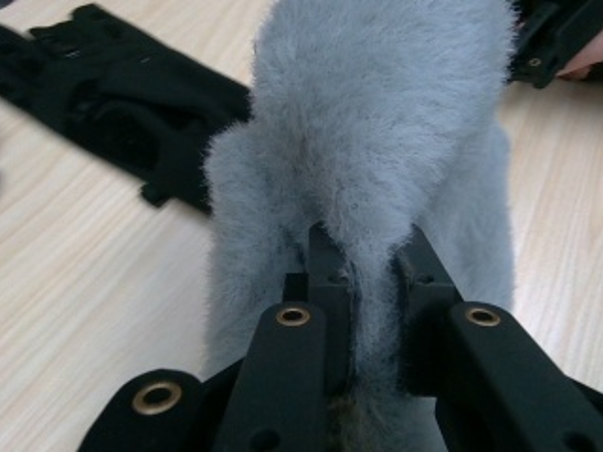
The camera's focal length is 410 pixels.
I want to know how far the grey mitten located at (370, 121) is from the camera.
1: 9 cm
2: 14 cm
1: 9 cm
I want to know how far the surface at (551, 177) is from the camera.
1: 27 cm
2: 38 cm
1: 27 cm
I want to know how far the surface at (296, 351) is from the camera.
1: 3 cm
2: 6 cm
2: 6 cm
I want to know how far the surface at (178, 347) is from the camera.
1: 20 cm
2: 29 cm
3: 14 cm
4: 43 cm
1: 20 cm
